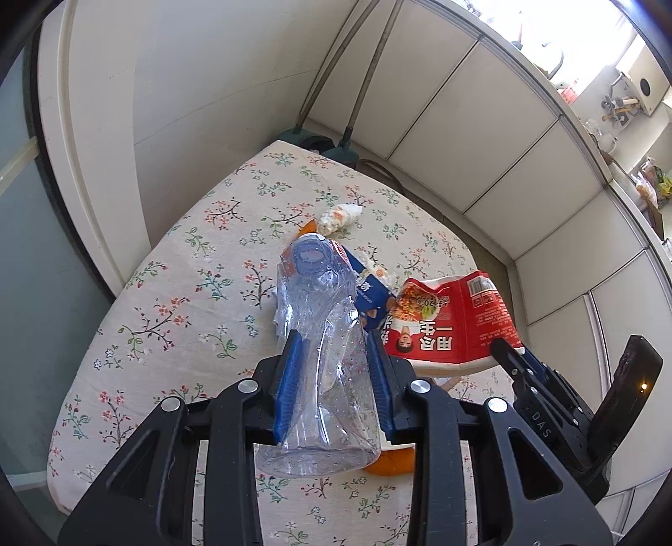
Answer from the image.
Input: How much distance lies between the white wrapper at (x=338, y=216) and the spot at pixel (x=152, y=333), point to point? Tell me briefly.
Output: Somewhere around 25.9 centimetres.
Input: What's the distance from my viewpoint to the white wrapper at (x=338, y=216)? Answer in a sentence.
Output: The depth is 33.1 centimetres.
Input: State how much farther from the camera the blue carton at (x=366, y=290) is than the flowered table at (x=177, y=294). Answer in a sentence.
Output: The gap is 6.8 centimetres.
Input: Please give distance of the flowered table at (x=177, y=294) from the blue carton at (x=366, y=290). Tell me briefly.
Output: Roughly 20.8 centimetres.
Input: Camera distance of the spot at pixel (x=122, y=228)? Answer in a sentence.
Output: The depth is 18.4 centimetres.
